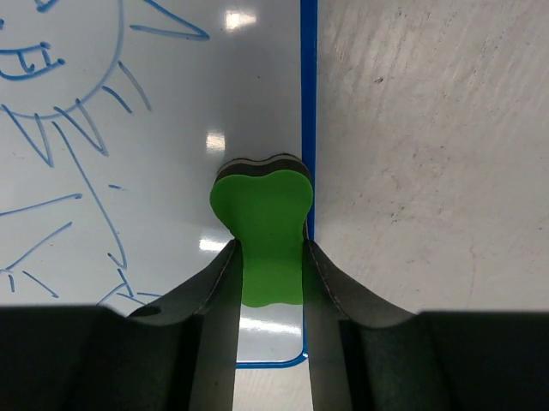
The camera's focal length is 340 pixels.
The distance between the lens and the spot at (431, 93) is 13 centimeters.
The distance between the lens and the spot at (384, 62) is 12 centimeters.
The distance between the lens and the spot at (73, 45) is 12 centimeters.
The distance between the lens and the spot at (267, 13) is 11 centimeters.
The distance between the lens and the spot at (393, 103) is 13 centimeters.
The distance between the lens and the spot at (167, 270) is 18 centimeters.
